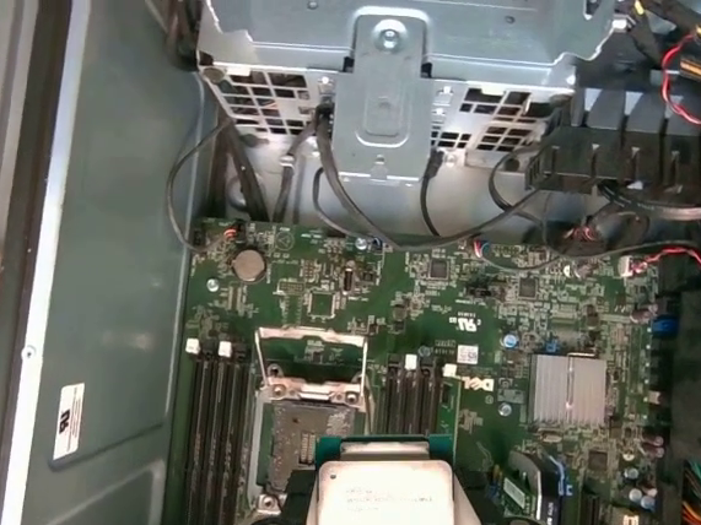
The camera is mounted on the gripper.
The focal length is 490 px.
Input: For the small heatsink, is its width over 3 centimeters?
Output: yes
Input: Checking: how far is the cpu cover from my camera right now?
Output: 31.5 centimeters
